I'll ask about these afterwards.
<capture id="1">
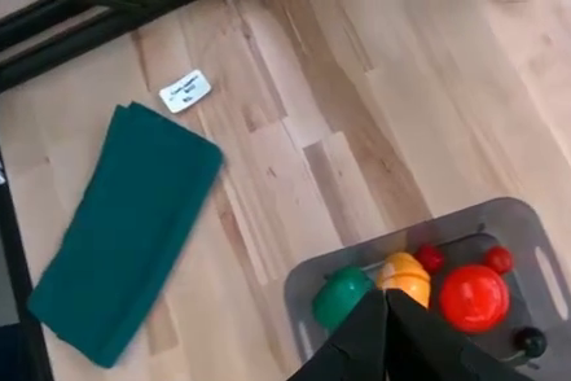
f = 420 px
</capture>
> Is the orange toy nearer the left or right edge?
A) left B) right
B
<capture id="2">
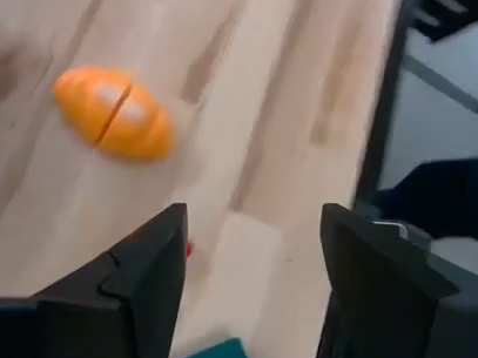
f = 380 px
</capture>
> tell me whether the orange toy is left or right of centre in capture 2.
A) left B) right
A
